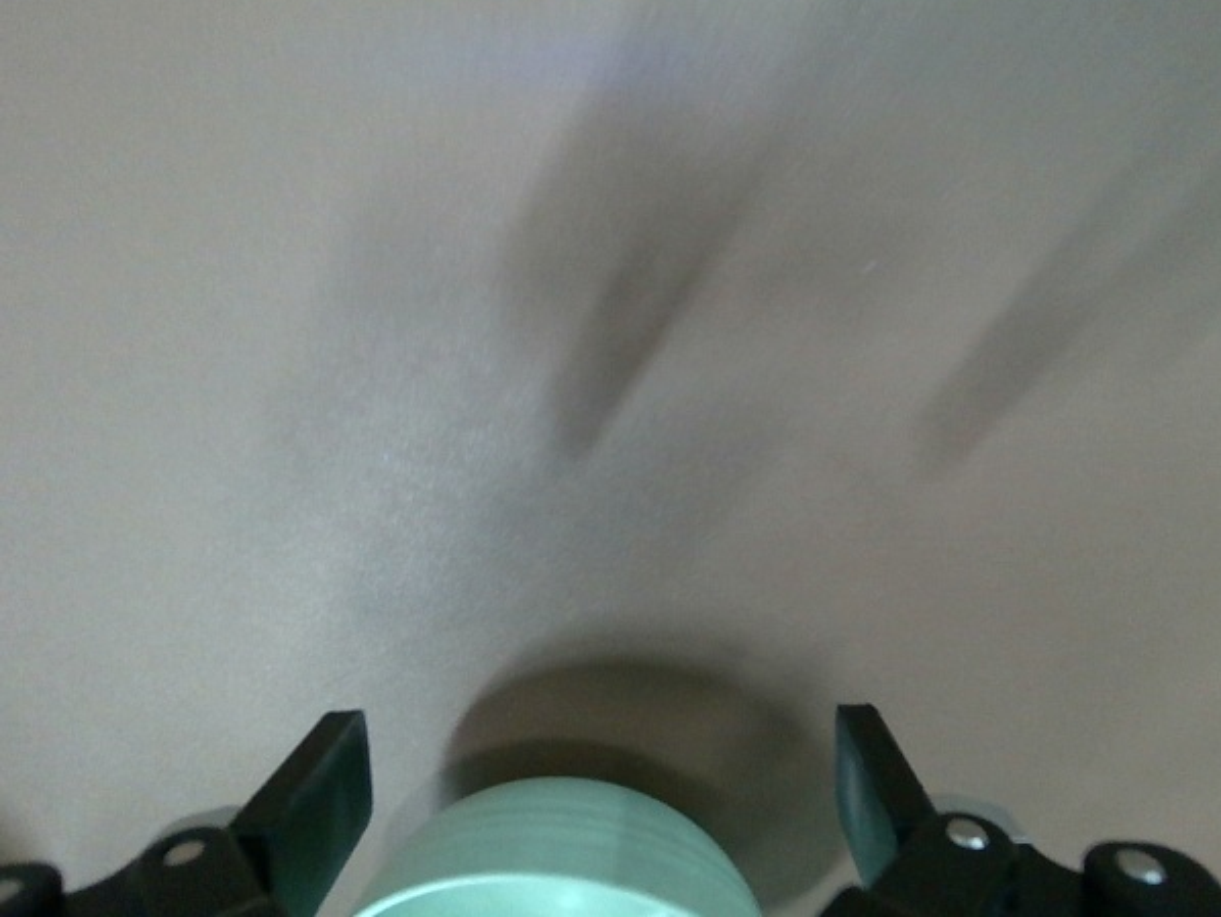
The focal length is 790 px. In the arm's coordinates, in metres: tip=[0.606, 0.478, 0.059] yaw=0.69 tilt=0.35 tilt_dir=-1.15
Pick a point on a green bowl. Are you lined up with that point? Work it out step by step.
Green bowl: at (542, 846)
Going straight down, the gripper lands at: (636, 554)
Error right in the picture ≈ -0.022 m
Error up in the picture ≈ -0.066 m
Picture right, in the arm's axes = (cos(yaw), sin(yaw)) = (cos(0.69), sin(0.69)) = (0.771, 0.637)
Picture up, in the arm's axes = (-sin(yaw), cos(yaw)) = (-0.637, 0.771)
Move = error right · picture right + error up · picture up = -0.022 · (0.771, 0.637) + (-0.066) · (-0.637, 0.771) = (0.025, -0.065) m
Goal = tip + move = (0.606, 0.478) + (0.025, -0.065) = (0.631, 0.413) m
Length of the move = √(0.025² + (-0.065)²) = 0.070 m
Lined up (within 0.02 m)? 0.070 ≥ 0.02, so no
